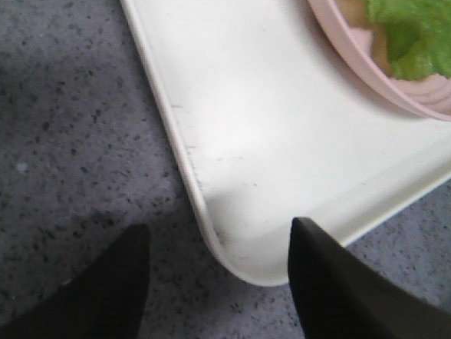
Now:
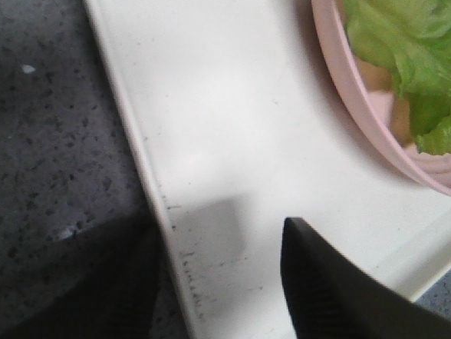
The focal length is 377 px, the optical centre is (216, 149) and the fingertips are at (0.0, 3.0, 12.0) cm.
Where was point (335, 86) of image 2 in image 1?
[320, 25]
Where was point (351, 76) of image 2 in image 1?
[333, 14]
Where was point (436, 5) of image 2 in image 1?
out of view
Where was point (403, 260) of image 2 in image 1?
[392, 180]
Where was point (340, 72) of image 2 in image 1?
[323, 12]
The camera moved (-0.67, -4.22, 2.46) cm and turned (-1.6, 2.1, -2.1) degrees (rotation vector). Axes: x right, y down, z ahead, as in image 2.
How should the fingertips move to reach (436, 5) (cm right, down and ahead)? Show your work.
Same point in image 1: out of view, so can't triangulate
Estimated depth ≈ 16.9 cm
Right of the camera = (x − centre x) × depth ÷ focal length = (436 − 216) × 16.9 ÷ 377 = 9.9 cm
Down from the camera = (y − centre y) × depth ÷ focal length = (5 − 149) × 16.9 ÷ 377 = -6.5 cm
From the fingertips = (right, down, depth) − fingertips = (9.9, -6.5, 16.9) − (0.0, 3.0, 12.0) = (9.9, -9.5, 4.9) cm
If I closed now, would that point be between the fingertips? no
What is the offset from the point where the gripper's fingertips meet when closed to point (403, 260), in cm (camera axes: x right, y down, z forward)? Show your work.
Same point in image 1: (392, 180)
Lens distortion: small
Without the rotation = (392, 180) rotated by (1.6, -2.1, 2.1) degrees = (374, 175)
Shift in y = 175 − 260 = -85 px
Pixels from centre = 175 − 149 = 26 px
Depth = (focal length × move down − pixels from centre × move ahead) ÷ shift = (377 × (-4.22) − 26 × 2.46) ÷ (-85) = (-1590.94 − 63.96) ÷ (-85) = -1654.9 ÷ (-85) = 19.5 cm
Right of the camera = (x − centre x) × depth ÷ focal length = (403 − 216) × 19.5 ÷ 377 = 9.7 cm
Down from the camera = (y − centre y) × depth ÷ focal length = (260 − 149) × 19.5 ÷ 377 = 5.7 cm
From the fingertips = (right, down, depth) − fingertips = (9.7, 5.7, 19.5) − (0.0, 3.0, 12.0) = (9.7, 2.7, 7.5) cm
If I closed now, would that point be between the fingertips? no
